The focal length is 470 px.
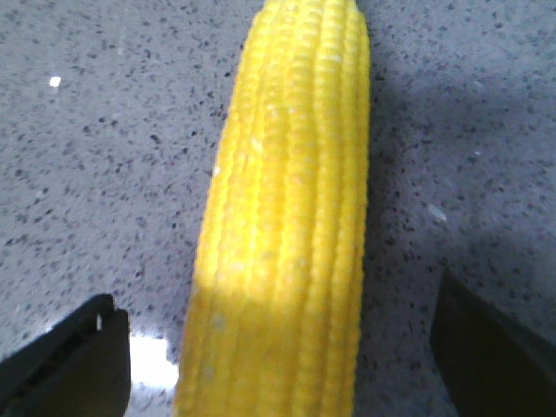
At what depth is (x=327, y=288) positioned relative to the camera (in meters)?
0.12

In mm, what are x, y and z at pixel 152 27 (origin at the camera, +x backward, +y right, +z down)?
(-180, -49, -70)

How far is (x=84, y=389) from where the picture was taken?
0.09 meters

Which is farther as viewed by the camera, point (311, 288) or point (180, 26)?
point (180, 26)

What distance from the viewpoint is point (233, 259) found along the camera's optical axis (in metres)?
0.12

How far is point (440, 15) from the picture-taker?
0.17 metres

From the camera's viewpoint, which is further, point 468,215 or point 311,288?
point 468,215

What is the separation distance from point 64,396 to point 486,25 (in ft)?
0.58

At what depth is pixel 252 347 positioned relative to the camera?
0.12 meters

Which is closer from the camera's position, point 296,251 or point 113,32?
point 296,251

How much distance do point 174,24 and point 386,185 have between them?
0.10m

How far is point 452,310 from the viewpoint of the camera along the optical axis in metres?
0.11

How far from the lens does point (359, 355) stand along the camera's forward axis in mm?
162

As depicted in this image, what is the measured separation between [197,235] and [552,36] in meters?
0.15

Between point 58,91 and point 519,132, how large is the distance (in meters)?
0.17

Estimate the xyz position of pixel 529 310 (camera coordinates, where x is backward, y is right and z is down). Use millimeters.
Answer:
(-161, 85, 34)

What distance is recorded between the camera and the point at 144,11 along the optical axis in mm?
181

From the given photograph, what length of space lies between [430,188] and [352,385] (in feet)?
0.25

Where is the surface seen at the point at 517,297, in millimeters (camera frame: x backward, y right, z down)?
(-162, 81, 30)

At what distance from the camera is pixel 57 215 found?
174 mm

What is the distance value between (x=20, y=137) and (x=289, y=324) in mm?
131
